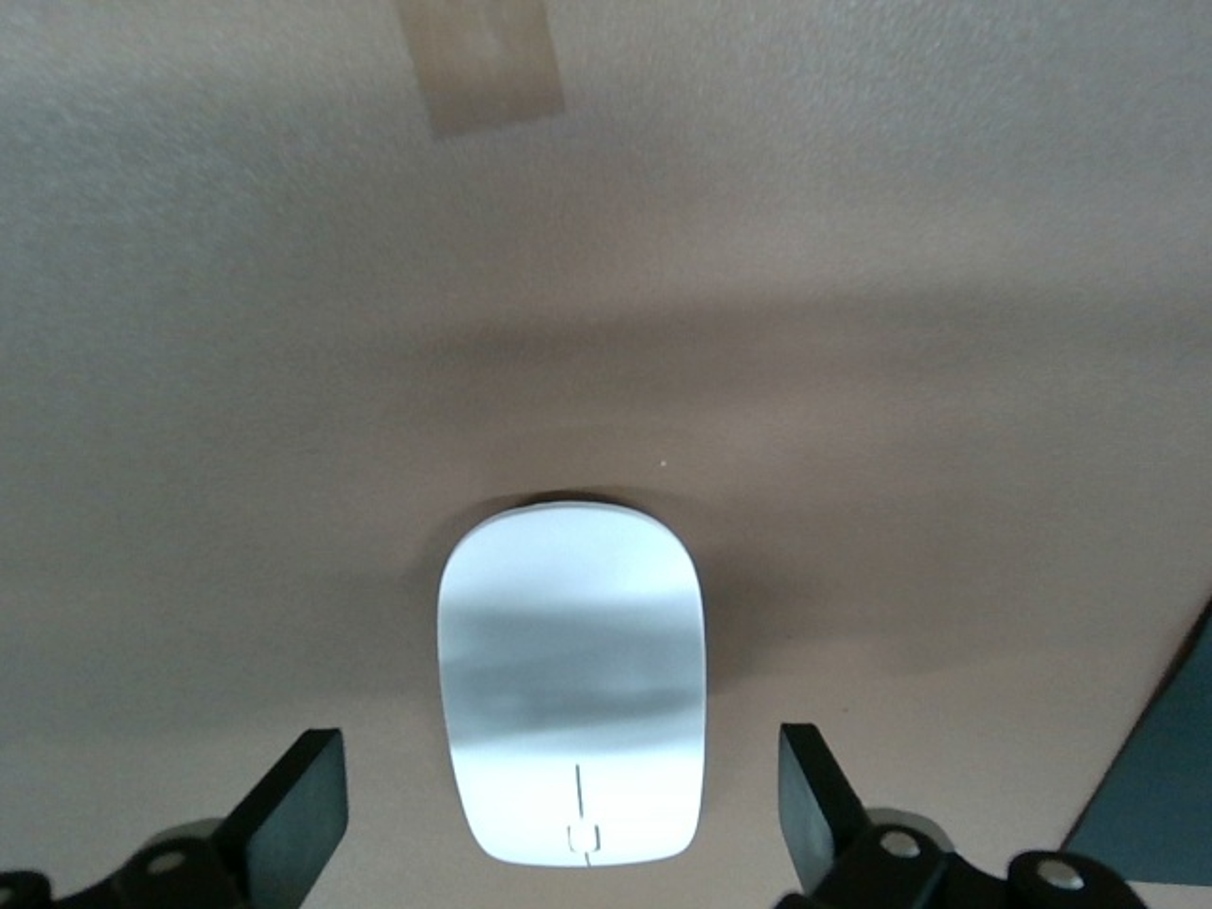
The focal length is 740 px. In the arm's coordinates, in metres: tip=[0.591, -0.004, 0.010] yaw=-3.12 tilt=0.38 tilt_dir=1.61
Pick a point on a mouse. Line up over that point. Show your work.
Mouse: pixel (572, 692)
Where the gripper would land: (566, 733)
Gap right in the image ≈ 0.001 m
Gap up in the image ≈ 0.011 m
Image right, in the arm's axes = (cos(yaw), sin(yaw)) = (cos(-3.12), sin(-3.12)) = (-1.000, -0.022)
Image up, in the arm's axes = (-sin(yaw), cos(yaw)) = (0.022, -1.000)
Move = gap right × image right + gap up × image up = 0.001 × (-1.000, -0.022) + 0.011 × (0.022, -1.000) = (-0.001, -0.011) m
New position = tip + move = (0.591, -0.004) + (-0.001, -0.011) = (0.590, -0.015) m
Distance to move = √((-0.001)² + (-0.011)²) = 0.011 m
Lined up to begin with (within 0.02 m)? 0.011 < 0.02, so yes
